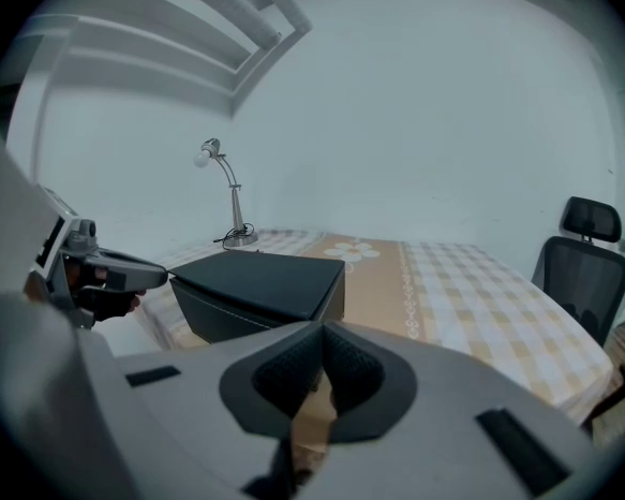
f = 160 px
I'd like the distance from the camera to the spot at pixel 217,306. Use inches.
5 inches
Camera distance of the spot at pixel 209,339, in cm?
18 centimetres
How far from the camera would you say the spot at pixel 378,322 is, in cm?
22 centimetres
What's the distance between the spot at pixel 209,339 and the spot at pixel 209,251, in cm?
51 centimetres
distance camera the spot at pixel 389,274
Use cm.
35 centimetres
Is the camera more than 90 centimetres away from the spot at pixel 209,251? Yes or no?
no
